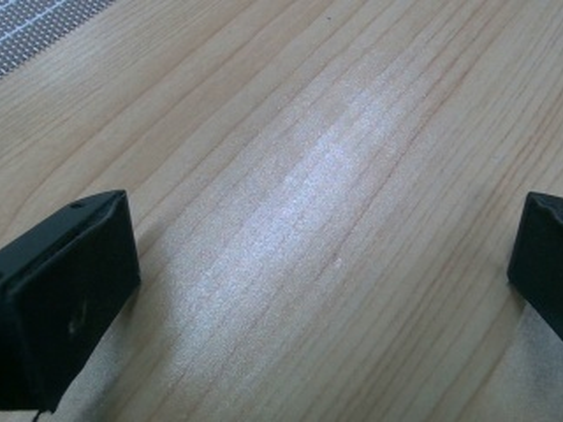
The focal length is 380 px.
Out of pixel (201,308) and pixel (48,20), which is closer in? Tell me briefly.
Pixel (201,308) is the nearer one.
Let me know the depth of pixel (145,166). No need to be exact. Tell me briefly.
11 cm, roughly.
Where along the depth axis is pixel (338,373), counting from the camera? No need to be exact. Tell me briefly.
9 cm.
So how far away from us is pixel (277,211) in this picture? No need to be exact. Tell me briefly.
Its depth is about 10 cm.
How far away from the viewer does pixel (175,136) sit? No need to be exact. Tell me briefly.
Pixel (175,136) sits about 11 cm away.
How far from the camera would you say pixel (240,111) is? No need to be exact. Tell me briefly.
The camera is 12 cm from pixel (240,111).
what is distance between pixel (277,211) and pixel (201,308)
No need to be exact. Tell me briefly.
Straight line: 3 cm.
